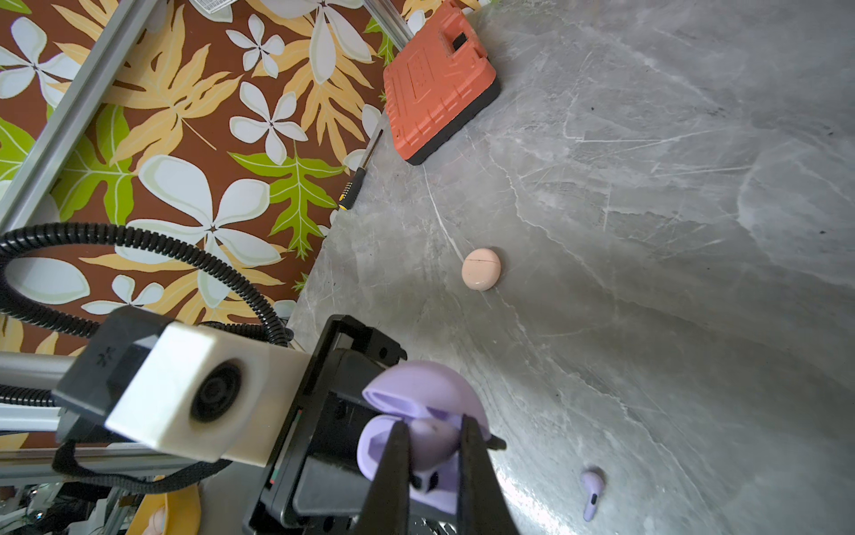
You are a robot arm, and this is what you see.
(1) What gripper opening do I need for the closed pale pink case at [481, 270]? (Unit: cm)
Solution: 4.7 centimeters
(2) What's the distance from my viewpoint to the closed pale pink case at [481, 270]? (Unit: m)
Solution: 0.354 meters
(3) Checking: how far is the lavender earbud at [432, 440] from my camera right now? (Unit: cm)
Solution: 8.7 centimeters
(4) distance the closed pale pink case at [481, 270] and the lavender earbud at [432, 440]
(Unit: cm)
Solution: 27.8 centimeters
